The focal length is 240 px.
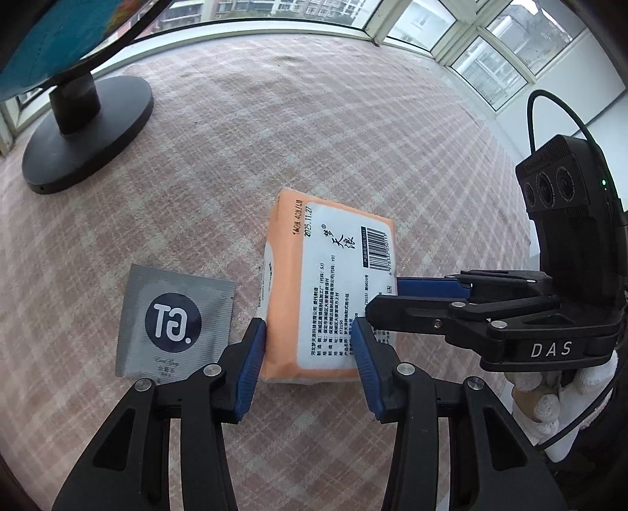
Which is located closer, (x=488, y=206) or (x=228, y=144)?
(x=228, y=144)

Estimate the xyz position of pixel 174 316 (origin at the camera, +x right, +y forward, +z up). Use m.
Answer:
(-0.083, 0.130, -0.034)

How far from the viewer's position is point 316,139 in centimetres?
22.7

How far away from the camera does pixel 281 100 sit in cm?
23.4

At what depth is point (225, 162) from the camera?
18.3 cm

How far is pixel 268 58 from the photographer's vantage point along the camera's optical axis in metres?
0.267

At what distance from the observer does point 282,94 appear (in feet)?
0.781

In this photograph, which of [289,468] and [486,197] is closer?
[289,468]

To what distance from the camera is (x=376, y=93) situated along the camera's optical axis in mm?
324

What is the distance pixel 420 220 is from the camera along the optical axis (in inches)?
9.55

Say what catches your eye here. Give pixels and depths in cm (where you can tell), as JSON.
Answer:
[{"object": "bench", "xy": [314, 157], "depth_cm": 21.8}, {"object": "orange tissue pack", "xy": [334, 291], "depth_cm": 12.8}, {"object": "white-framed windows", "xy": [487, 66]}, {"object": "checked tabletop", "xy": [314, 137], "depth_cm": 22.8}]

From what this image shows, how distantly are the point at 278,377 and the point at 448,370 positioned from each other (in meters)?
0.181

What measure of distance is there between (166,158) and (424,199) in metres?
0.275

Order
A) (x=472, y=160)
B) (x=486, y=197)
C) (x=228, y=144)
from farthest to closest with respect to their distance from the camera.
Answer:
(x=472, y=160) → (x=486, y=197) → (x=228, y=144)

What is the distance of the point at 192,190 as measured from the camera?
0.165 meters

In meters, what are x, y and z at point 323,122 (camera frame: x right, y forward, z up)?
(0.016, 0.243, 0.159)

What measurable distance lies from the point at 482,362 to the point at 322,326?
0.255 feet

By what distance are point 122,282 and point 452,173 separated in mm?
428
